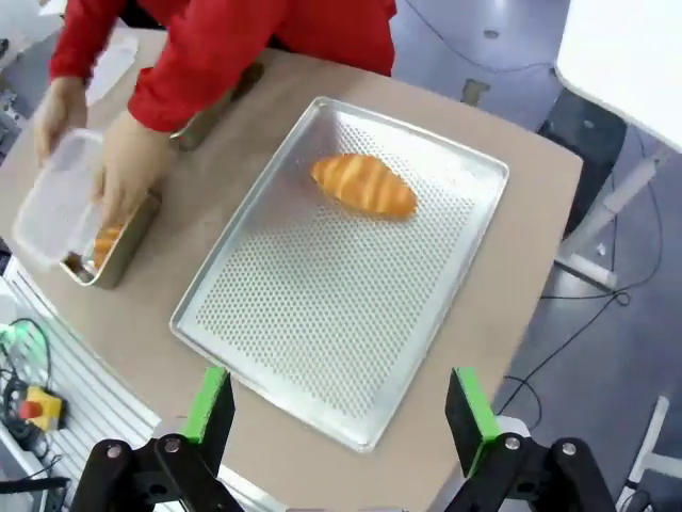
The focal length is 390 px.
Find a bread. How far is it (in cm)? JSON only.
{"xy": [361, 184], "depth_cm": 45.8}
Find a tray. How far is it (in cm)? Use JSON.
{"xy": [321, 310], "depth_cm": 46.8}
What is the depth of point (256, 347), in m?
0.47
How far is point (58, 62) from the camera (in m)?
0.42
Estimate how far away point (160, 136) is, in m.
0.40
